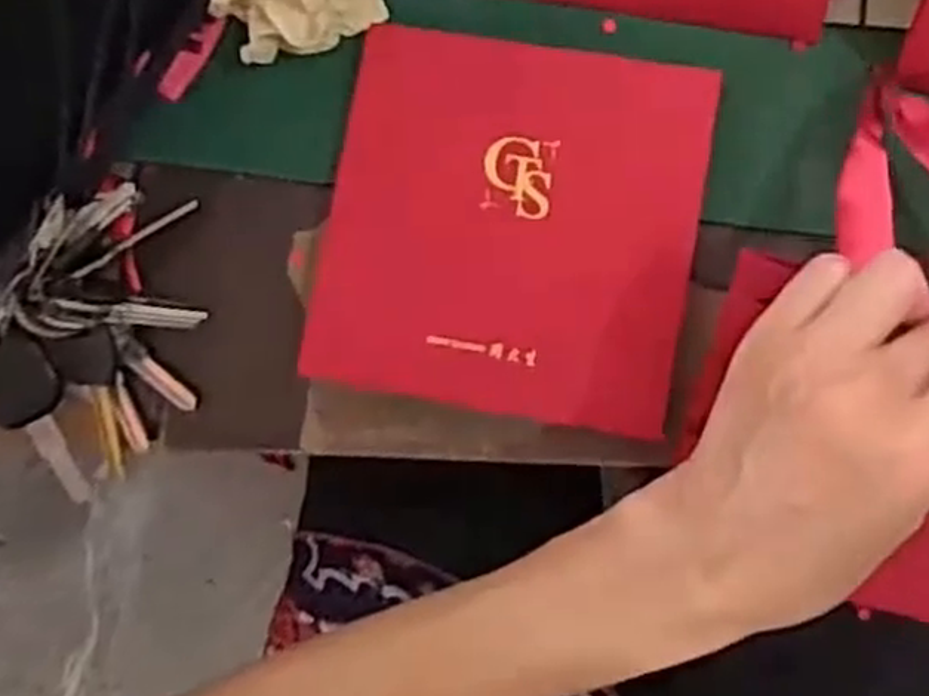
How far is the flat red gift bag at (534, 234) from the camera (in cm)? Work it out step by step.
Edges: (539, 46), (475, 412)
Real size: about 14.2 cm
Apparent size = sqrt((539 - 475)^2 + (412 - 46)^2) = 372 px
Focal length: about 1030 px
Distance from the camera = focal length * real size / apparent size = 1030 * 14.2 / 372 = 39.3 cm
